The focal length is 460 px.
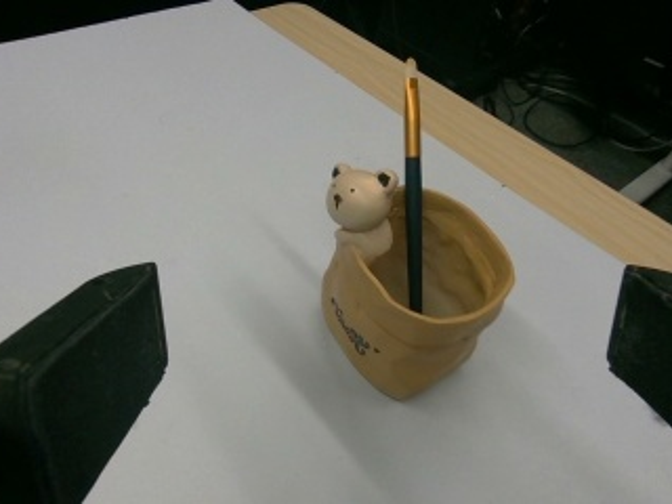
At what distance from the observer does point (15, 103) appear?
0.364m

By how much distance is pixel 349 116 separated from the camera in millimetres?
390

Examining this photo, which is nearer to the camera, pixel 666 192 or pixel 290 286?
pixel 290 286

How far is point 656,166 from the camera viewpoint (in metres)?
1.425

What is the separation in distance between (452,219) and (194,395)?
151 mm

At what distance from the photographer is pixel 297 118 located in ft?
1.251

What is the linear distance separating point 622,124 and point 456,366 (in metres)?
1.755

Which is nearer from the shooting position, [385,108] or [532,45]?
[385,108]

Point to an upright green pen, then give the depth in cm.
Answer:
[414, 211], 20.5 cm

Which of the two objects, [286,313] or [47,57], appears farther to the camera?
[47,57]

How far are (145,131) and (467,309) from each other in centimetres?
27.8

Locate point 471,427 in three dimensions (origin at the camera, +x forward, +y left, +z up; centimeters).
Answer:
(22.0, -6.6, -8.5)

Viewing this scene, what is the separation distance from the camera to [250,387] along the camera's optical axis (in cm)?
22.7

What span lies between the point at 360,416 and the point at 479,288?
84 millimetres

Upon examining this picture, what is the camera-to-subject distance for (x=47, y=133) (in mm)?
345

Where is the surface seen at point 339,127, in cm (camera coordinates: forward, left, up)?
(37.8, -0.3, 10.3)

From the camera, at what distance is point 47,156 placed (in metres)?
0.328

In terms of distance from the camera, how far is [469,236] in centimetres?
21.1
